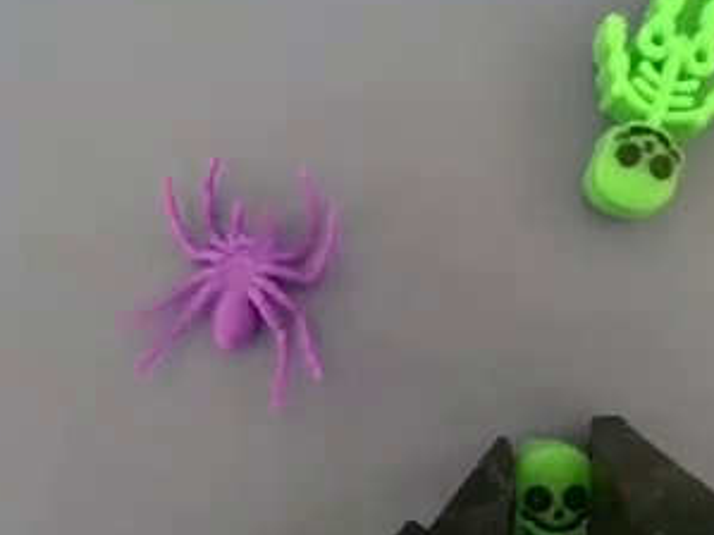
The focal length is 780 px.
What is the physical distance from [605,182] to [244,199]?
50 mm

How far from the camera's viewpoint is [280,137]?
0.113m

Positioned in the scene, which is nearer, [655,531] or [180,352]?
[655,531]

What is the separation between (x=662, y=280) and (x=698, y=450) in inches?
0.96

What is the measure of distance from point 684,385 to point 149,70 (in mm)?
88

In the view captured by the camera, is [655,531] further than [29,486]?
No

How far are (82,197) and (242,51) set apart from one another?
31 mm

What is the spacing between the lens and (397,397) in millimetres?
108

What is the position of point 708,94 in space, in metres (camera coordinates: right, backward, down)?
(0.047, -0.100, -0.023)

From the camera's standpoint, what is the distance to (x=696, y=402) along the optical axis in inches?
4.06

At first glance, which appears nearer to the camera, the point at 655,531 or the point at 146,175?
the point at 655,531

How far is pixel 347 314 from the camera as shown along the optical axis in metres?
0.110

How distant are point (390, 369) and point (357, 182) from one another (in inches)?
1.05

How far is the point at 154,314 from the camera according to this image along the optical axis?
0.371ft

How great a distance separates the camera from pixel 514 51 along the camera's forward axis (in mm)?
111

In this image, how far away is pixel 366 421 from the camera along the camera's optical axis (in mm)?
108

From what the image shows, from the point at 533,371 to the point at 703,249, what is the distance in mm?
30

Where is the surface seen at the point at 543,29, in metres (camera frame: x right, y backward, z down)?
(0.027, -0.111, -0.034)

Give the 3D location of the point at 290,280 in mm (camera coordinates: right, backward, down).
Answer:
(-9, -110, 2)

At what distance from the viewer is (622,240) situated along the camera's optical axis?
0.106 m

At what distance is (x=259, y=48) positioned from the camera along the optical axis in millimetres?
115
